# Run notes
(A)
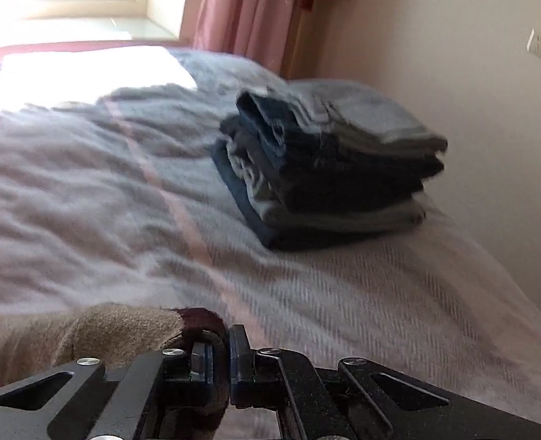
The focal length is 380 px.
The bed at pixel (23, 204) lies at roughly 44.5 cm from the camera.
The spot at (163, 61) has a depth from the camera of 101.5 cm.
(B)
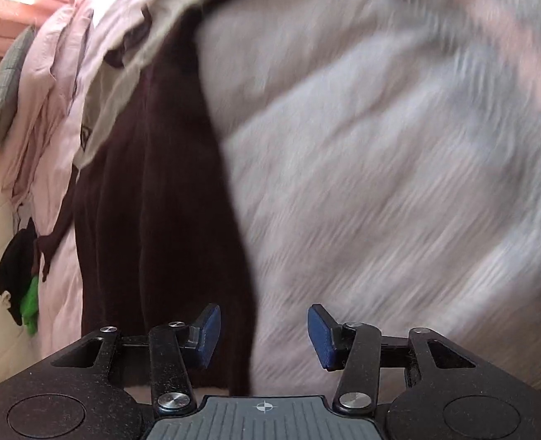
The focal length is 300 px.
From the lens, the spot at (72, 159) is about 56.6 cm away.
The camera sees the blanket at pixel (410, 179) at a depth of 15.5 cm.
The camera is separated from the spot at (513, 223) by 11.7 cm.
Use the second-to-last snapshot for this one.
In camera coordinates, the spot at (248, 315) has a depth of 40.3 cm.
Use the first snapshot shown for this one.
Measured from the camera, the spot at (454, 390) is 36.7 cm away.
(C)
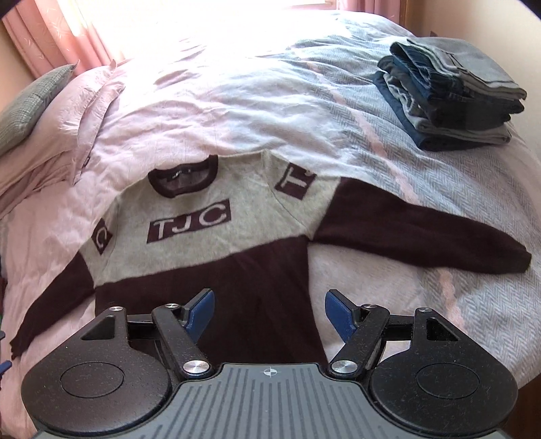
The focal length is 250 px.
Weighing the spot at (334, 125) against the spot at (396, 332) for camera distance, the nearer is the spot at (396, 332).
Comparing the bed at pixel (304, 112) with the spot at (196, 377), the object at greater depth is the bed at pixel (304, 112).
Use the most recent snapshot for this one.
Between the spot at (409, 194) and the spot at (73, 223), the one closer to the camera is the spot at (409, 194).
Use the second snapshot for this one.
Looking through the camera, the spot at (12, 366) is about 80.1 cm away.
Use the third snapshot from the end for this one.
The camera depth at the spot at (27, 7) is 168.9 cm.
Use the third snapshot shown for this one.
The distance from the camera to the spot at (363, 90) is 51.4 cm.
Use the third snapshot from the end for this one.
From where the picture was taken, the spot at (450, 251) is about 58.4 cm away.
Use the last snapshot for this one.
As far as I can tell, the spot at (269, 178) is 40.7 cm from the camera.
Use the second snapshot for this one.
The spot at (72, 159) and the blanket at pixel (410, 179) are 65.8 cm apart.
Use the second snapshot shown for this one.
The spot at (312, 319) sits 12.1 cm from the camera.
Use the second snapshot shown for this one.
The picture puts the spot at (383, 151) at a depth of 16.7 cm.
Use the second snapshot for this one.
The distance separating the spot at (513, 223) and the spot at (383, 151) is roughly 8.3 cm.
